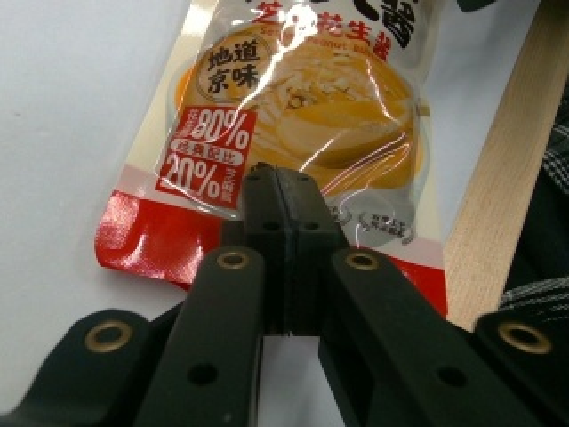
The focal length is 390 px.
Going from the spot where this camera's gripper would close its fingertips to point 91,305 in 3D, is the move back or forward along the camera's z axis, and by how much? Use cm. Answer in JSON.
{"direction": "back", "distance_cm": 1.8}

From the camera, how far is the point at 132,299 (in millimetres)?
97

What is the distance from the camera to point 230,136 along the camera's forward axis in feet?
0.349

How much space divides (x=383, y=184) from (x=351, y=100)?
2.6cm

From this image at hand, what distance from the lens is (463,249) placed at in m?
0.126

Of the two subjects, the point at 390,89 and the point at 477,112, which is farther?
the point at 477,112

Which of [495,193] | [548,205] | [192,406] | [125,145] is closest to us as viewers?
[192,406]

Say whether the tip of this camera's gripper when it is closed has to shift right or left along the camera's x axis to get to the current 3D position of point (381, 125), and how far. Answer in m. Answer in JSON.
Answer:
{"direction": "right", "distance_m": 0.028}

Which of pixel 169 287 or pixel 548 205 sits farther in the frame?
pixel 548 205

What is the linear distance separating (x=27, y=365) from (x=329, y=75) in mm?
110

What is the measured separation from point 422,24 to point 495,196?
65mm

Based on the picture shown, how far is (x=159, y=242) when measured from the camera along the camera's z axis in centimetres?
9.8

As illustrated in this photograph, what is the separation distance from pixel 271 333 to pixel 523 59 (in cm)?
16.2

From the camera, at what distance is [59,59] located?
0.391ft

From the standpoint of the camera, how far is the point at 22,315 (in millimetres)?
89

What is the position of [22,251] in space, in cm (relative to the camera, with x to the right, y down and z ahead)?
(-6.9, 1.0, 9.5)

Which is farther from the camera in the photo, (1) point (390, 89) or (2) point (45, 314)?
(1) point (390, 89)

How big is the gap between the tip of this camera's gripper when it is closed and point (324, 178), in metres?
0.018

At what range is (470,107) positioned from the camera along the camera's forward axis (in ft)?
0.485

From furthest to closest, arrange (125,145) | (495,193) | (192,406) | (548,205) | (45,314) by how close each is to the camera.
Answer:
1. (548,205)
2. (495,193)
3. (125,145)
4. (45,314)
5. (192,406)

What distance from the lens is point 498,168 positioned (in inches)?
5.63

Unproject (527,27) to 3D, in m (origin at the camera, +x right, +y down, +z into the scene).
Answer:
(0.104, -0.080, 0.176)

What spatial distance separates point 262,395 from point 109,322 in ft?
0.168

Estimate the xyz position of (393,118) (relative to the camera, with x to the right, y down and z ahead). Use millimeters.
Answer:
(32, -28, 117)

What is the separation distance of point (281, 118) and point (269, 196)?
1.18 inches

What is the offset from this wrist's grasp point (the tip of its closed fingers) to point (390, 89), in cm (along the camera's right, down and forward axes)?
(3.2, -3.9, 0.7)

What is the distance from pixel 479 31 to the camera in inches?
6.61
